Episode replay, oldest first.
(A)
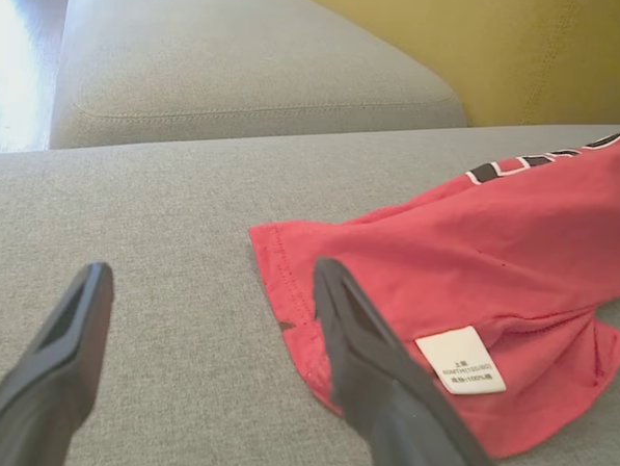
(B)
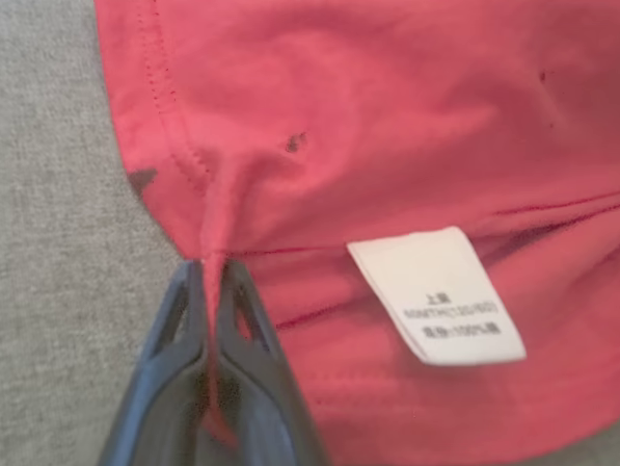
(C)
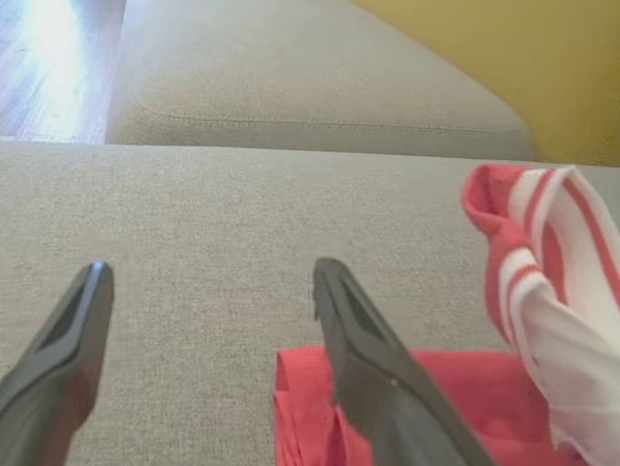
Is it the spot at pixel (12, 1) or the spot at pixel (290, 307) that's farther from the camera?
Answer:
the spot at pixel (12, 1)
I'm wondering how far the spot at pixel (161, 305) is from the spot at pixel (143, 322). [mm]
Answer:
16 mm
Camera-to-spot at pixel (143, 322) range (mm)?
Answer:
236 mm
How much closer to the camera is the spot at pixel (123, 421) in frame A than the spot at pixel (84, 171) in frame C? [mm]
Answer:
160 mm
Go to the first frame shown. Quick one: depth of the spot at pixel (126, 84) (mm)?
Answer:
604 mm
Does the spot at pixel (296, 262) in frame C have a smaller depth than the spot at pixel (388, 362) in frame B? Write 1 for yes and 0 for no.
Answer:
0
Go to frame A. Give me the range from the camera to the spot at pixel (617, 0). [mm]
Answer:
660 mm
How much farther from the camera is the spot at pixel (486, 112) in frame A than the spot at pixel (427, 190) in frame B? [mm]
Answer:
646 mm
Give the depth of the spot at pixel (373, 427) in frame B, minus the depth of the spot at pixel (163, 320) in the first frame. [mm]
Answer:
-143 mm
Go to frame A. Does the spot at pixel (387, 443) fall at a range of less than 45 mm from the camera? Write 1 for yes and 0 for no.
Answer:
0
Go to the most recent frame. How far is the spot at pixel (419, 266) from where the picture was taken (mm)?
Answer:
315 mm
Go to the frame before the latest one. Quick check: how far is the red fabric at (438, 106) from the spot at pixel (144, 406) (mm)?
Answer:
97 mm
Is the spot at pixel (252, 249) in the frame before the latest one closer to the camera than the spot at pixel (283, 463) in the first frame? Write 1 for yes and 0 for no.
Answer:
1
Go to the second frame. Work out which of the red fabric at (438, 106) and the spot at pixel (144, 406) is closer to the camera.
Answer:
the spot at pixel (144, 406)
